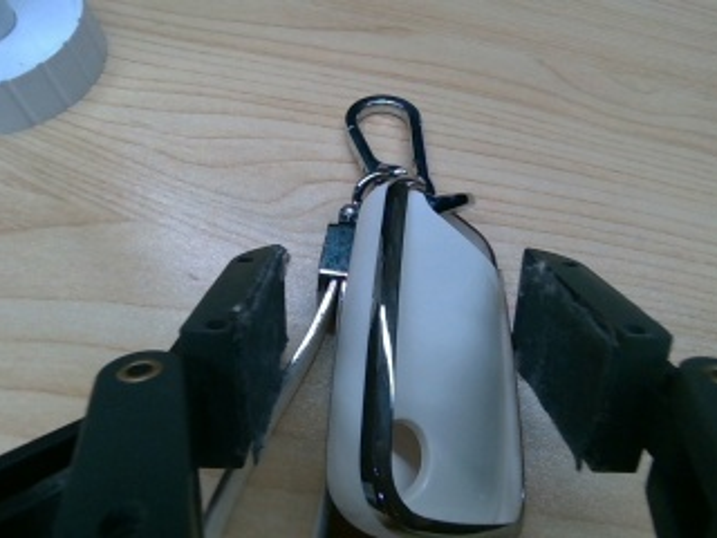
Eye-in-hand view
[INFO] the spot at pixel (312, 292) camera distance: 11.9 centimetres
[INFO] Euclidean distance the spot at pixel (541, 366) to the spot at pixel (585, 187): 7.3 centimetres
[INFO] proximity winner the spot at pixel (422, 476) vs the spot at pixel (664, 146): the spot at pixel (422, 476)
[INFO] lens-to-spot at pixel (610, 353) distance: 6.7 centimetres
[INFO] nearest to cam (the spot at pixel (585, 187)|the spot at pixel (541, 366)): the spot at pixel (541, 366)
[INFO] real distance the spot at pixel (610, 353) to the spot at pixel (422, 476): 3.7 centimetres
[INFO] estimated depth of the spot at pixel (229, 375): 6.7 centimetres
[INFO] distance between the spot at pixel (664, 146) and the spot at pixel (229, 375): 14.7 centimetres
